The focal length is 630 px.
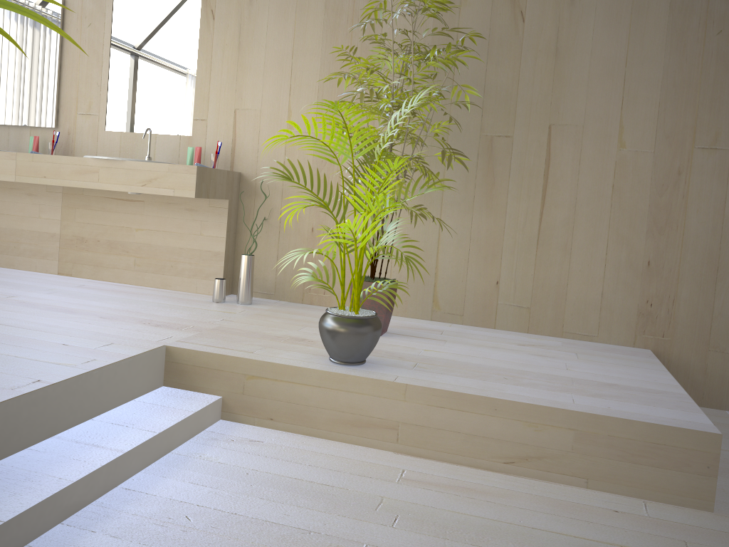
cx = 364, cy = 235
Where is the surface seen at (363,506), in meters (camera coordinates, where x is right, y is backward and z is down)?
(0.00, -1.91, 0.82)

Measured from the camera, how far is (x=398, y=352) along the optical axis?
2.82 metres

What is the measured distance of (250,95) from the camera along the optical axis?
3.93 m

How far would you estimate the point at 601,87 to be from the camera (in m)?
3.39

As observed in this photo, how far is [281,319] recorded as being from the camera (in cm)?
334

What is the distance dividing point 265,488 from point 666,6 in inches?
120

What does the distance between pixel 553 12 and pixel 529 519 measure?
2636 mm

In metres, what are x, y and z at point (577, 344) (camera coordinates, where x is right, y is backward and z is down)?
(1.13, -3.34, 0.58)

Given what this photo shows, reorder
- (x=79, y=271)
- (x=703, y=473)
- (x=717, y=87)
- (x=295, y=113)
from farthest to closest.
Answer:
(x=79, y=271)
(x=295, y=113)
(x=717, y=87)
(x=703, y=473)

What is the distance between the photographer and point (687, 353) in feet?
10.9

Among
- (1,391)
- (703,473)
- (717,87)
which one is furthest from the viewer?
(717,87)

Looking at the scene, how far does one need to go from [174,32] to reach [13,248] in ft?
6.00

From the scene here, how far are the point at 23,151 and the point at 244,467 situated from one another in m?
3.30

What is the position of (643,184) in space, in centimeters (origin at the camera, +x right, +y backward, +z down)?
(148, -335, -27)

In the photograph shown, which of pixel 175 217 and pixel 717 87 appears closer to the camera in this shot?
pixel 717 87

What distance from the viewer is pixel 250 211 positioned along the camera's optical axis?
3.95 m

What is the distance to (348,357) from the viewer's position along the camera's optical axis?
2.48 metres

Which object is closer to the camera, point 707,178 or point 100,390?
point 100,390

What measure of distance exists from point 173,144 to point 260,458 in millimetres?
2487

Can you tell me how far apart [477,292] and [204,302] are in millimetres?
1570

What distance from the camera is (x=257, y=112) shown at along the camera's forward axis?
12.9 feet

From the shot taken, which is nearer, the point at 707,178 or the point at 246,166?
the point at 707,178

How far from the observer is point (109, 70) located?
4192 mm
